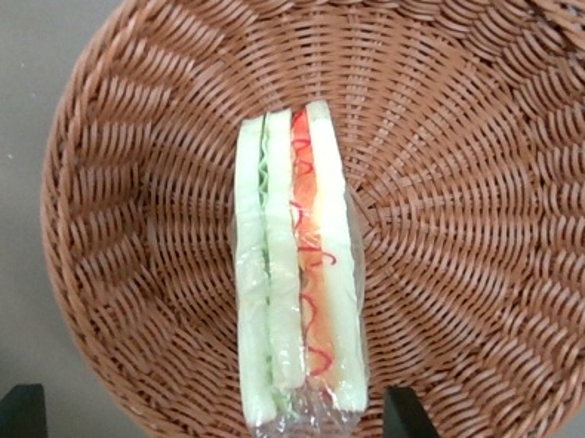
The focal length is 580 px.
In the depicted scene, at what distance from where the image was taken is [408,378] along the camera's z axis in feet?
1.096

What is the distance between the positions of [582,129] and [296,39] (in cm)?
14.5

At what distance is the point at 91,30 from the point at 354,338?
0.716 feet

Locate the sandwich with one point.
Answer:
[295, 278]

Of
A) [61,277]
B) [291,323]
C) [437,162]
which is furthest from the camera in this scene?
[437,162]

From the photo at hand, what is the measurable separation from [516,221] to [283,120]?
0.138 m

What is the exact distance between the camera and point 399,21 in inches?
11.70

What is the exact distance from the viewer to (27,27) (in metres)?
0.309

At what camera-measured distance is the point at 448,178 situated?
309 mm

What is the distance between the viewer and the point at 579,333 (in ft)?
0.950

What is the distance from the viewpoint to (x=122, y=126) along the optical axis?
0.291 meters

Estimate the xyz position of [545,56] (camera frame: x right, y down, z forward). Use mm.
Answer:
(117, -75, 271)

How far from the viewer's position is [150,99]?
11.62 inches

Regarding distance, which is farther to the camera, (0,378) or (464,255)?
(0,378)

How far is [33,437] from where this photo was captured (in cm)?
13.8

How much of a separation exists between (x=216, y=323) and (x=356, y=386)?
129 millimetres

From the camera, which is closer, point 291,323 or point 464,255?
point 291,323

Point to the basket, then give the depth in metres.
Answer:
(495, 117), 0.302 metres

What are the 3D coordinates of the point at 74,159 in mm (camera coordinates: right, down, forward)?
(-105, -29, 270)
